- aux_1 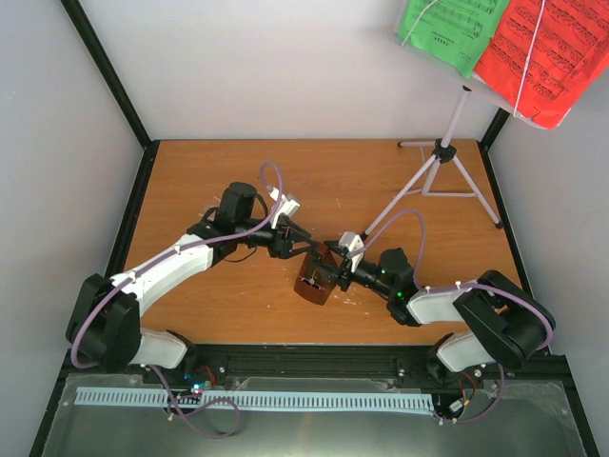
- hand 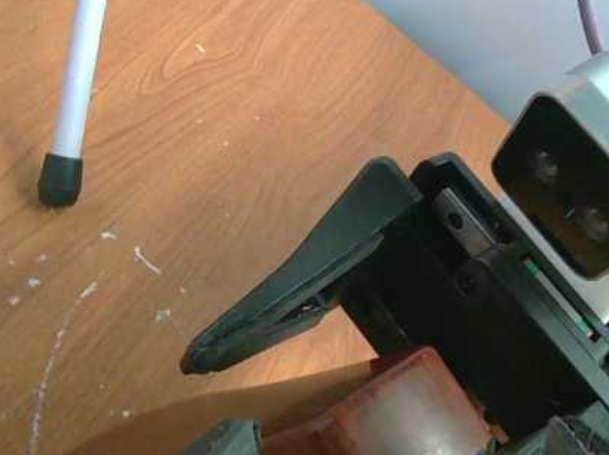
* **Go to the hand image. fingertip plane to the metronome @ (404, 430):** 13 mm
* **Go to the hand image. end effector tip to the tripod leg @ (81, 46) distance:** 274 mm
